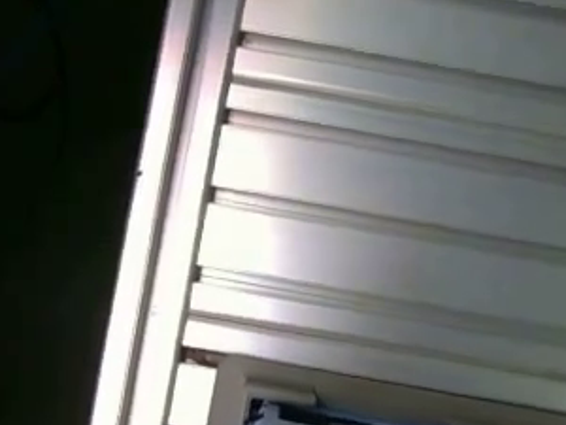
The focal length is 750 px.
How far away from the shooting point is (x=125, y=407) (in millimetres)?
360

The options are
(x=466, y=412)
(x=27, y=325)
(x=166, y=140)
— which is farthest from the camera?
(x=27, y=325)

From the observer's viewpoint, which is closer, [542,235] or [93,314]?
[542,235]

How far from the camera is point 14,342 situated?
1.19 meters

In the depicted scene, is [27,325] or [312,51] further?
[27,325]

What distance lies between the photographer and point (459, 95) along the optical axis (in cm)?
37.9

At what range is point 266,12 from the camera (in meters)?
0.39

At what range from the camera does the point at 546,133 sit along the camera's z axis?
0.38m

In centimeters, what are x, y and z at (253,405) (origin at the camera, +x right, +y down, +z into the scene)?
(-1.3, 8.4, 32.0)

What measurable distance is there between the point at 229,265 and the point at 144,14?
986 millimetres

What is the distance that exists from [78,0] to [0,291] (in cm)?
49.3

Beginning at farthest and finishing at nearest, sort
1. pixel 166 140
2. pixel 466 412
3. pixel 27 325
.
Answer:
pixel 27 325, pixel 166 140, pixel 466 412

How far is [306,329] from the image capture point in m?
0.36

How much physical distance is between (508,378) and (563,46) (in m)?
0.17

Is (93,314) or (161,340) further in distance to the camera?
(93,314)

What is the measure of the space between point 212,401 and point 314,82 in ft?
0.54

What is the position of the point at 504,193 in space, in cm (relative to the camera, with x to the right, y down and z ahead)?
(11.0, -0.9, 37.2)

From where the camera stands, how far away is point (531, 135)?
1.233ft

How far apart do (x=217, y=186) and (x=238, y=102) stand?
0.140 feet

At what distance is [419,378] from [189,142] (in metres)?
0.16

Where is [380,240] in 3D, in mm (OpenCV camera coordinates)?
(48, 14, 369)

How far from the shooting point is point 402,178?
1.225 feet

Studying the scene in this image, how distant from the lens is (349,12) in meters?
0.39
